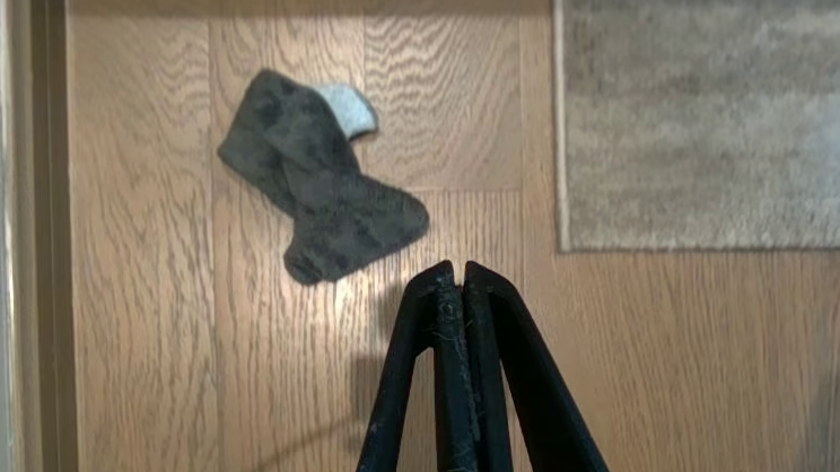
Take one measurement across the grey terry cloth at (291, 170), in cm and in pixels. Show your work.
Real size ≈ 15.7 cm
Edges: (237, 113), (375, 260)
Size in the image = √((375 − 237)² + (260 − 113)²) = 202 px
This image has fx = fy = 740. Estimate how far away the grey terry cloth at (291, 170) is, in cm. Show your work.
Depth = focal length × real size ÷ size in the image = 740 × 15.7 ÷ 202 = 57.5 cm
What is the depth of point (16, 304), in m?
0.535
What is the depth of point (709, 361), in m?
0.618
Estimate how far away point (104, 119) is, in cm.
60.3
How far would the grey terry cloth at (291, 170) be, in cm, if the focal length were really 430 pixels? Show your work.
Depth = focal length × real size ÷ size in the image = 430 × 15.7 ÷ 202 = 33.4 cm
